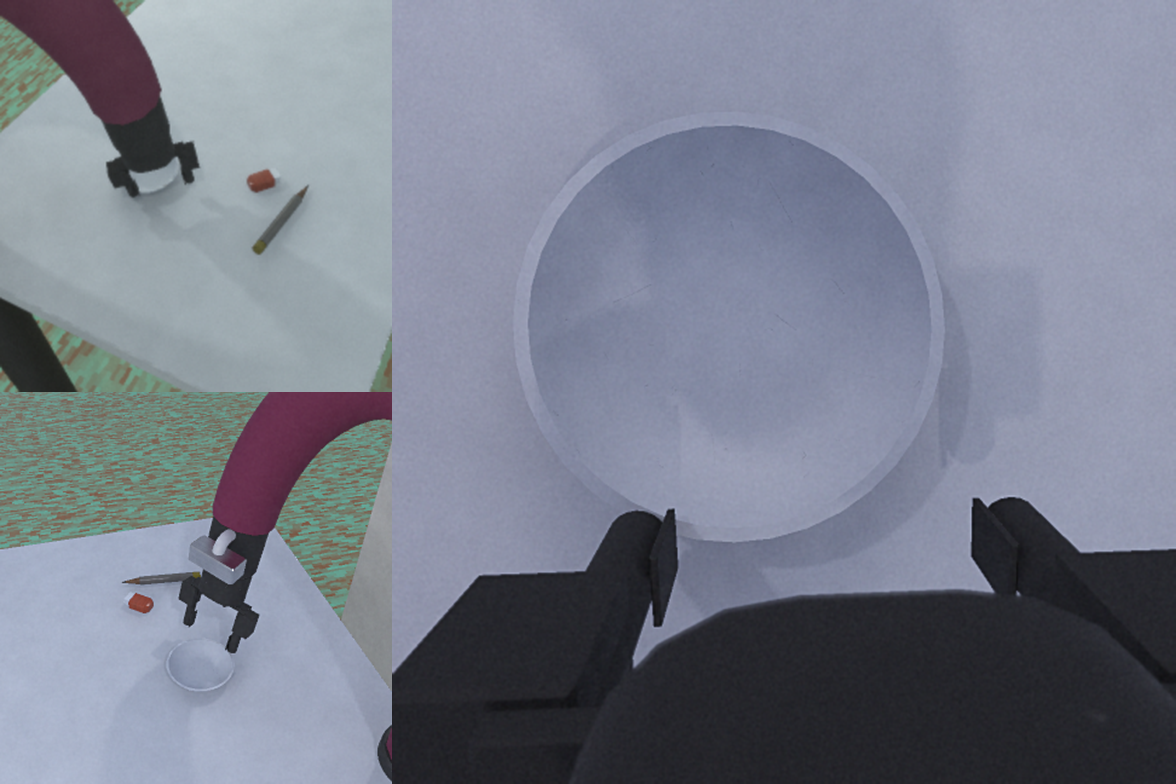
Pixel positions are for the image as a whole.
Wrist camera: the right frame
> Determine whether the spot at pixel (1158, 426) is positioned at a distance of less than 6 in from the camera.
no
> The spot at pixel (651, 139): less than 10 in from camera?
yes
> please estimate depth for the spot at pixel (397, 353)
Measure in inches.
The depth of the spot at pixel (397, 353) is 6.7 in.
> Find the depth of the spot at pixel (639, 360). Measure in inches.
The camera's distance to the spot at pixel (639, 360) comes out to 6.8 in.
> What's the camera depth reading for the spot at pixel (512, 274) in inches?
In camera coordinates, the spot at pixel (512, 274) has a depth of 6.8 in.
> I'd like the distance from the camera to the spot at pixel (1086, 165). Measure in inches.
The spot at pixel (1086, 165) is at a depth of 7.4 in.
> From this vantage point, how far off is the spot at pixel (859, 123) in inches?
Along the camera's viewing axis, the spot at pixel (859, 123) is 7.2 in out.
